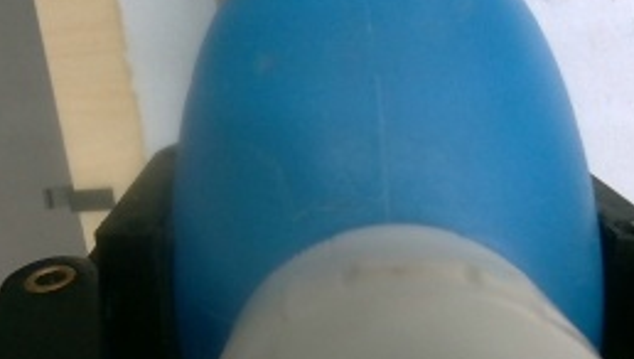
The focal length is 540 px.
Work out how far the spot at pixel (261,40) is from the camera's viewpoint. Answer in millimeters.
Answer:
About 81 mm
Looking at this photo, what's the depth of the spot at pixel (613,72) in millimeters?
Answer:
About 421 mm
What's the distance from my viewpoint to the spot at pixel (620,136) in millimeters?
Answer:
About 430 mm
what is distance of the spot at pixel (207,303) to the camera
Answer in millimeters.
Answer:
About 77 mm
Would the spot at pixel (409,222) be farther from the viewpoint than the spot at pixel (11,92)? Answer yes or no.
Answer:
No
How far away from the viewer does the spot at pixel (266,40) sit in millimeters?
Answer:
About 80 mm
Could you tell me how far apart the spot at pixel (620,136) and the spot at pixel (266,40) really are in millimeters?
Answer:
About 430 mm
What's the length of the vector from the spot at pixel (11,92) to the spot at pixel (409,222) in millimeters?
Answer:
About 1298 mm
